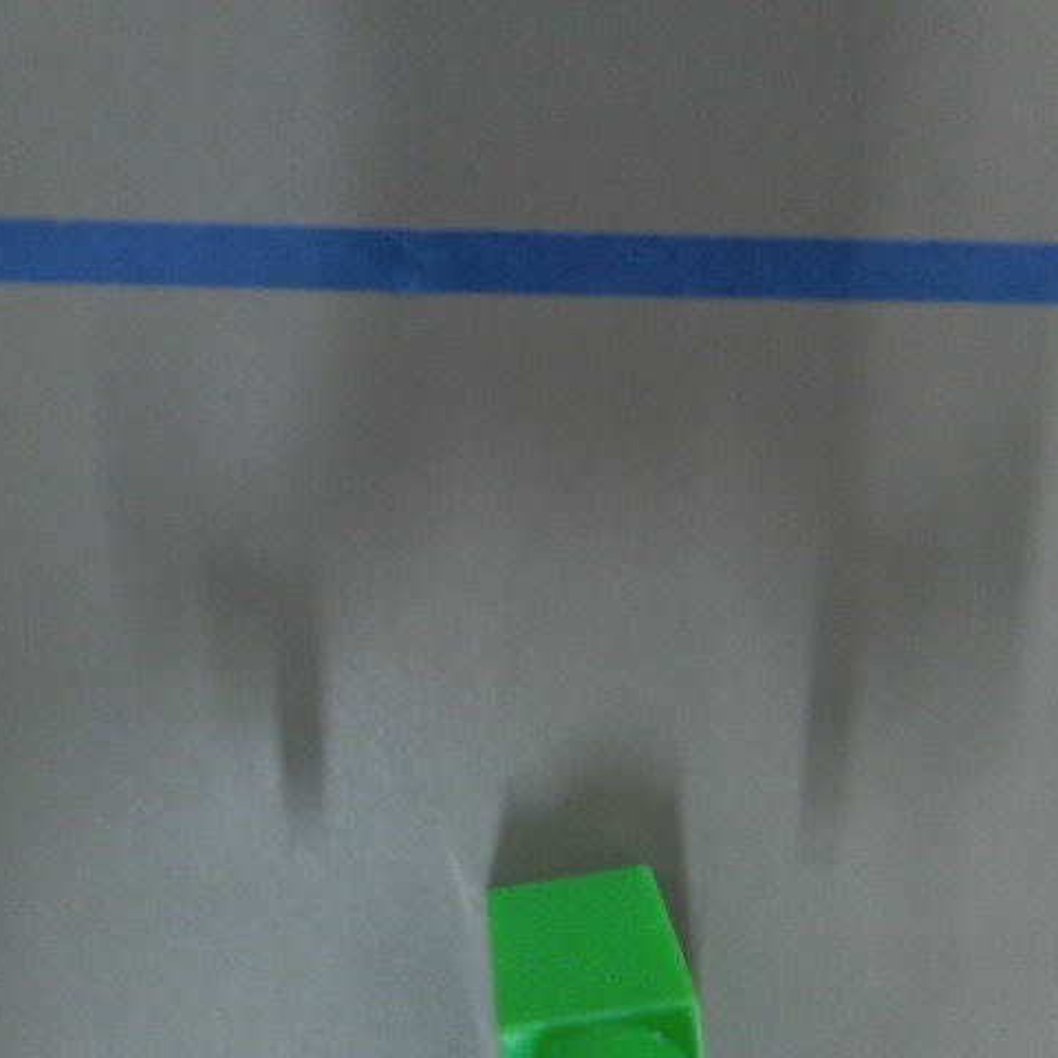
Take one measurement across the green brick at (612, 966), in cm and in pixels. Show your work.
Real size ≈ 3.2 cm
Edge pixels: (495, 978), (682, 960)
Size in the image = √((682 − 495)² + (978 − 960)²) = 188 px
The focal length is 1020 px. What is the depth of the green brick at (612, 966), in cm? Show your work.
Depth = focal length × real size / size in the image = 1020 × 3.2 / 188 = 17.4 cm
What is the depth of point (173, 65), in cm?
16.5
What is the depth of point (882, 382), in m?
0.180
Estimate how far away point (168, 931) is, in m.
0.197
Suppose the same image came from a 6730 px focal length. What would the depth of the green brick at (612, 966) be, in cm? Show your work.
Depth = focal length × real size / size in the image = 6730 × 3.2 / 188 = 114.6 cm
